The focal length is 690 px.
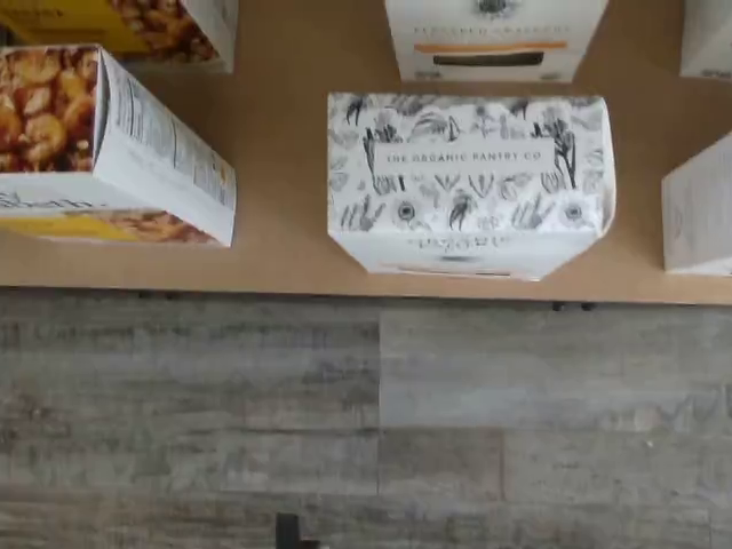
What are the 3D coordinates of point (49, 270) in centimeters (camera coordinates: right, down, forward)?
(-23.7, -1.2, 50.5)

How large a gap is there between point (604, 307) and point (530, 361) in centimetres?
7.1

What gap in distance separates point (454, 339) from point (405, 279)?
9.5cm

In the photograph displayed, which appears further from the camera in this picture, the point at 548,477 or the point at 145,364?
the point at 145,364

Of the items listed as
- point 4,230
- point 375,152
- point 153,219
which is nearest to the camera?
point 375,152

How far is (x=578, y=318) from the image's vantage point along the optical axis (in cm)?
53.8

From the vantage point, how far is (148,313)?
57.0cm

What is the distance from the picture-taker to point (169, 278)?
496 mm

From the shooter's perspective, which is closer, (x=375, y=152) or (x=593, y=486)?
(x=375, y=152)

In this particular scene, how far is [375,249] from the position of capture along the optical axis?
0.352m

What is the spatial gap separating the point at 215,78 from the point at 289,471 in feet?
0.999

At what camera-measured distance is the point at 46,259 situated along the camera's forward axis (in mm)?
505

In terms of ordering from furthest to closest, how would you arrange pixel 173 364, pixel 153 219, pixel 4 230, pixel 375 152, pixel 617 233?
pixel 173 364 → pixel 4 230 → pixel 617 233 → pixel 153 219 → pixel 375 152

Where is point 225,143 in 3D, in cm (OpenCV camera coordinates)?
(-10.8, -10.4, 49.9)

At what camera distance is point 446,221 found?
0.978 ft

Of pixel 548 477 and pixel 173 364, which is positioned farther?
pixel 173 364

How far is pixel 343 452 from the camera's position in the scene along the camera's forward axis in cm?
54.4

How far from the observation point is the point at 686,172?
0.420m

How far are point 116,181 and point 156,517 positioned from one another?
33.8cm

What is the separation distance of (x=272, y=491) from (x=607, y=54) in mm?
410

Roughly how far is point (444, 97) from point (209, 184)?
0.625ft

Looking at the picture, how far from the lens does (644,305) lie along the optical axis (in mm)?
533

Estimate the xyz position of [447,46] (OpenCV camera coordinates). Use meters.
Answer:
(0.045, -0.149, 0.429)
